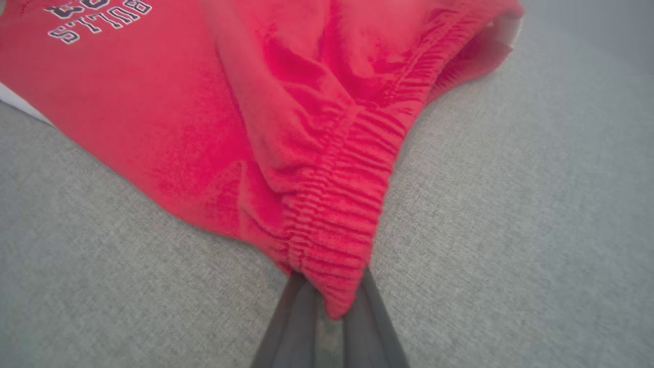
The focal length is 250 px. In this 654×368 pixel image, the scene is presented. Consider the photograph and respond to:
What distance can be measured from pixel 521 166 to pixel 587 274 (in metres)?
0.056

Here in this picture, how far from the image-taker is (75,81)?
123mm

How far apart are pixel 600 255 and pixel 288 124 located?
0.487 ft

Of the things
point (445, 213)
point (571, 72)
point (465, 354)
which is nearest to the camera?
point (465, 354)

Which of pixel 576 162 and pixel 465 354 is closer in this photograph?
pixel 465 354

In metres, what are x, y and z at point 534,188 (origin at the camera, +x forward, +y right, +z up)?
(0.120, 0.102, 0.008)

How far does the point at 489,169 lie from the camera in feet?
0.405

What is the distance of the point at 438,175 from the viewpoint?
0.120m

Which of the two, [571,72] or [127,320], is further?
[571,72]

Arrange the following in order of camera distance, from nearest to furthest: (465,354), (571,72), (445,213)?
(465,354), (445,213), (571,72)

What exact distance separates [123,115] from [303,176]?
10.0cm

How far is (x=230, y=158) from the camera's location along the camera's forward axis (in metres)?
0.110

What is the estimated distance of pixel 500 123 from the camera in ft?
0.455

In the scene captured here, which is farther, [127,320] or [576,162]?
[576,162]

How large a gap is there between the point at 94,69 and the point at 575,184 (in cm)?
25.8

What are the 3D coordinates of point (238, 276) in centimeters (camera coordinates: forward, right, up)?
(9.7, -3.4, -2.8)

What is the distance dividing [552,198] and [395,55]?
10.3 cm

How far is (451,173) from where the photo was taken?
12.1 cm

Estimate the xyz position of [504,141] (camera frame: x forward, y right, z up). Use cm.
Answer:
(13.3, 9.5, 3.4)

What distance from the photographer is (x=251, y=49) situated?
0.121 metres

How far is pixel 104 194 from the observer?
0.363 ft

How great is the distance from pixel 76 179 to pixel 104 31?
0.306ft

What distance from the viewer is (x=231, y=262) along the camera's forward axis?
0.326 feet
